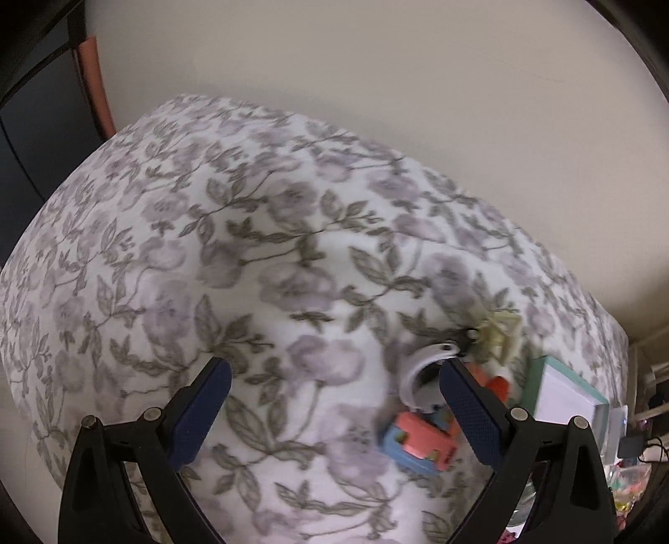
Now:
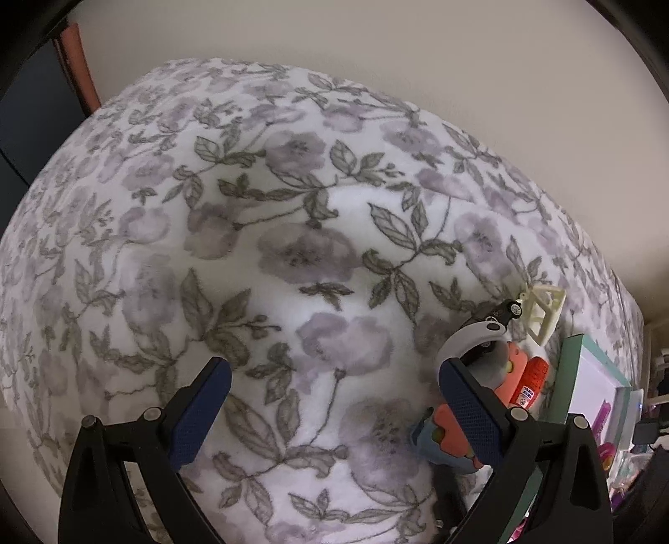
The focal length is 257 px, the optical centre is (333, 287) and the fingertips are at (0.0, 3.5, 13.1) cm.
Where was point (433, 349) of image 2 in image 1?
[398, 367]
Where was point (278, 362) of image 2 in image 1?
[271, 372]
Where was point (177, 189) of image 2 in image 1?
[192, 226]
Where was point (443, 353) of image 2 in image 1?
[403, 369]
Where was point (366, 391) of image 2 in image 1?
[341, 399]
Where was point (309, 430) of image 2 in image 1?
[294, 428]
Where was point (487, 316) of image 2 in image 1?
[445, 341]
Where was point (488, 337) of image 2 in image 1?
[442, 357]
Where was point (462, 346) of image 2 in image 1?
[420, 365]
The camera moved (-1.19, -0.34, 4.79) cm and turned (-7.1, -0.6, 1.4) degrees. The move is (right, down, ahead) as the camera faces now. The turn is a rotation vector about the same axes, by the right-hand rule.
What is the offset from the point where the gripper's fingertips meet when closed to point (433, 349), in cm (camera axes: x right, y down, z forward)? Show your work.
Match in image 1: (398, 367)
Lens distortion: too large to triangulate
Estimated depth ≈ 18.3 cm
Right of the camera ≈ 7.7 cm
Down from the camera ≈ 4.7 cm
From the fingertips = (right, down, depth) - fingertips = (7.7, 4.7, 18.3) - (0.0, 3.5, 13.1) = (7.7, 1.2, 5.2) cm
If I closed now, would that point be between the fingertips? no
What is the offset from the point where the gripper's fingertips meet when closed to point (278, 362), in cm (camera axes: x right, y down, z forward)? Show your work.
Match in image 1: (271, 372)
Lens distortion: too large to triangulate
Estimated depth ≈ 16.8 cm
Right of the camera ≈ -3.8 cm
Down from the camera ≈ 5.1 cm
From the fingertips = (right, down, depth) - fingertips = (-3.8, 5.1, 16.8) - (0.0, 3.5, 13.1) = (-3.8, 1.6, 3.7) cm
If I closed now, would that point be between the fingertips? no
